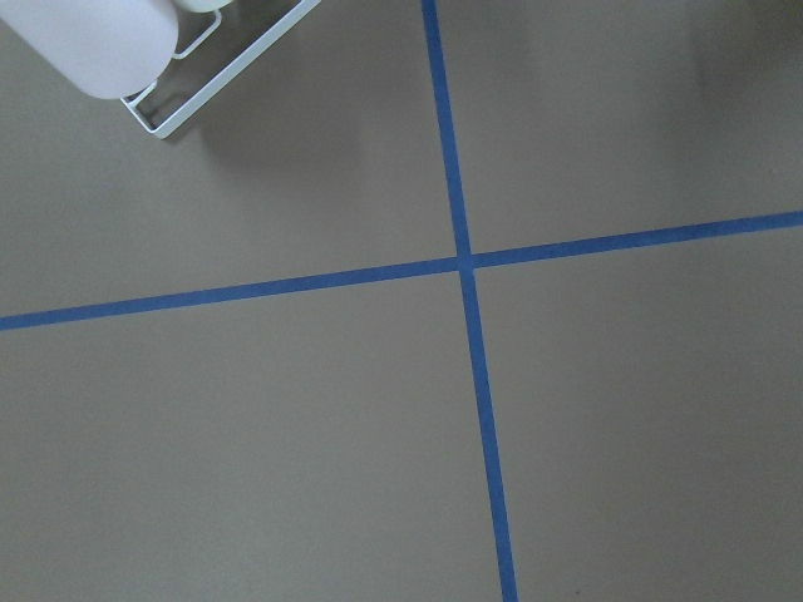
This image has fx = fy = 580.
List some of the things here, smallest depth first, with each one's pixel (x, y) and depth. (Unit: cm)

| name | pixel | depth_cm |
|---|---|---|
| white plastic cup | [108, 49] | 31.3 |
| white metal rack | [230, 38] | 41.5 |

